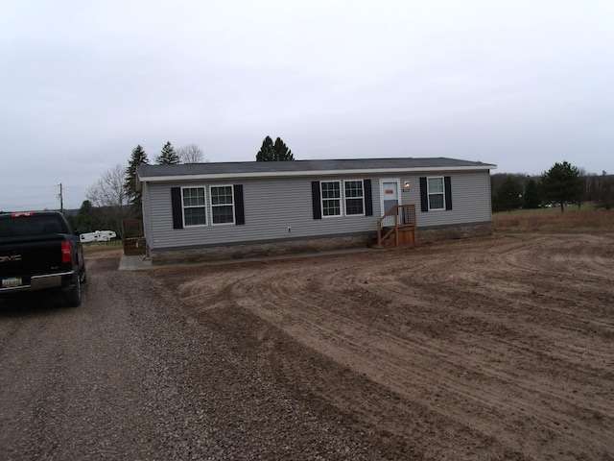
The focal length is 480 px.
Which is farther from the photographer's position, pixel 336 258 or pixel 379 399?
pixel 336 258

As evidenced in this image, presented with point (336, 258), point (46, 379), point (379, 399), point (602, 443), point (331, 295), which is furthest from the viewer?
point (336, 258)

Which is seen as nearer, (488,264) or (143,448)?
(143,448)

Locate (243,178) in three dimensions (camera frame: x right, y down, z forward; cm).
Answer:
(-202, -166, 1538)

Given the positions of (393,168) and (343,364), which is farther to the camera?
(393,168)

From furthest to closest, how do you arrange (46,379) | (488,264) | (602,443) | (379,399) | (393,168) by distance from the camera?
1. (393,168)
2. (488,264)
3. (46,379)
4. (379,399)
5. (602,443)

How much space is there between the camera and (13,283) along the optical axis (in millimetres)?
7562

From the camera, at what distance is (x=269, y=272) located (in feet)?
39.6

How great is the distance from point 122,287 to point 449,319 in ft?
24.5

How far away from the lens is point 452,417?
353 cm

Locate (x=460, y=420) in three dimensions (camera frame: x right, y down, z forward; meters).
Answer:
(1.10, 1.36, 3.48)

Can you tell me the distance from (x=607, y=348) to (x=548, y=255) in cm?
833

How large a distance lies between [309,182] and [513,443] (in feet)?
44.4

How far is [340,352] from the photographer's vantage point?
5.17 meters

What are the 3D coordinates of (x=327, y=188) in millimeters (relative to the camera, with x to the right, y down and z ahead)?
(706, -1428, 16578)

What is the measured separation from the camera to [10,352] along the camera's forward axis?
19.1ft

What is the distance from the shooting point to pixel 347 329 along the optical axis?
6.10m

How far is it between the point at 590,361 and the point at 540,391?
96cm

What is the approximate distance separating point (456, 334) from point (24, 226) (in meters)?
8.10

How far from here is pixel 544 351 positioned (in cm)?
488

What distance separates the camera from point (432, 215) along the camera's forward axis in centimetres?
1805

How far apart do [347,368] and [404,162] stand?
15.0m

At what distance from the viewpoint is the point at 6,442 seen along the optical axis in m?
3.45
